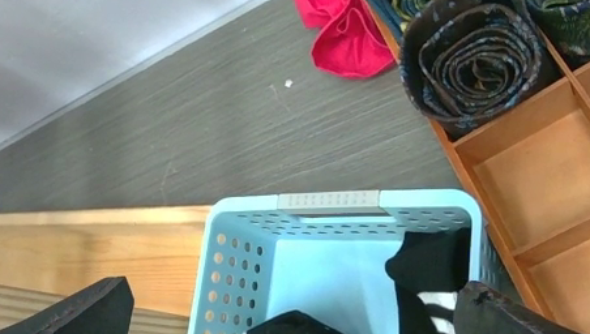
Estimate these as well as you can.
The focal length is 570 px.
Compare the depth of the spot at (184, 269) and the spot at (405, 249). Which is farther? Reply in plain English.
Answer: The spot at (184, 269) is the more distant one.
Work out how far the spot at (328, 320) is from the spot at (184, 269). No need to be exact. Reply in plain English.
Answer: Estimated: 7 in.
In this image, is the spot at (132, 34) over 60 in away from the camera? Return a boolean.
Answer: False
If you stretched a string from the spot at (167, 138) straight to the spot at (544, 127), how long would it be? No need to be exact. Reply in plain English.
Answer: My estimate is 15 in.
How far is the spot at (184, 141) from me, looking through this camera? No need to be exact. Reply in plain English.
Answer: 24 in or so.
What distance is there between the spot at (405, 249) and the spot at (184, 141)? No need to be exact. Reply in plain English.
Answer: approx 12 in
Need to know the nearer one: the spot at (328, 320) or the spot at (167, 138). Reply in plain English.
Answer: the spot at (328, 320)
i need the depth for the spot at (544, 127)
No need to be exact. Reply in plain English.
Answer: Close to 15 in.
